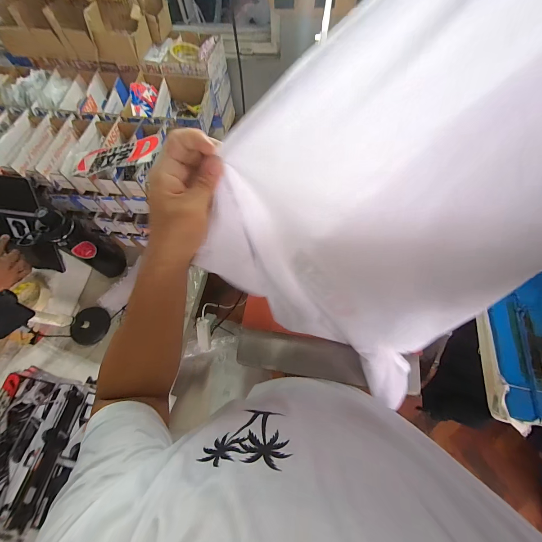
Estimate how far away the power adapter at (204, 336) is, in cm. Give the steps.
Opposite edges: (202, 317), (205, 352)
Physical size ≈ 11.6 cm
Apparent size = √((205 − 202)² + (352 − 317)²) = 35 px
Focal length ≈ 260 px
Distance from the camera = focal length × physical size / apparent size = 260 × 11.6 / 35 = 86.2 cm
